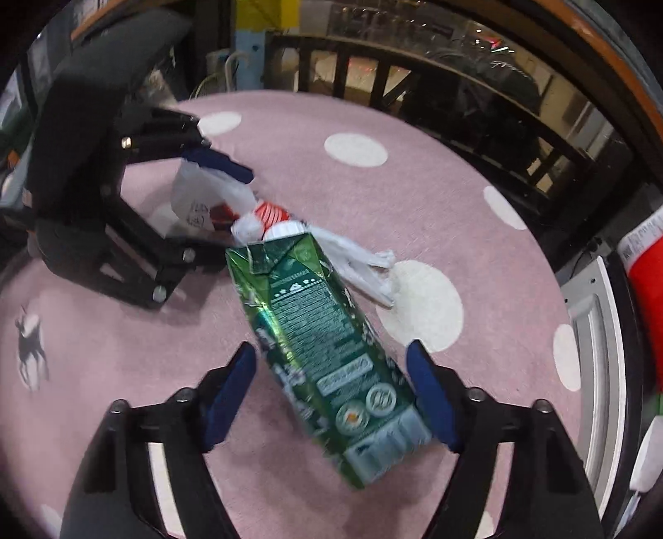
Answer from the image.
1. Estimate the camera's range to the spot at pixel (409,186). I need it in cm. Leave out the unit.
23.4
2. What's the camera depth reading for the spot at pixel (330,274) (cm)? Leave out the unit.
11.5
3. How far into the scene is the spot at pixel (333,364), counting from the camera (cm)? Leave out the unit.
9.4
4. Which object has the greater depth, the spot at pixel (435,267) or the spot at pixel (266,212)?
spot at pixel (435,267)
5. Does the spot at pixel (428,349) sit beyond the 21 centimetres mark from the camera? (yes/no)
No.
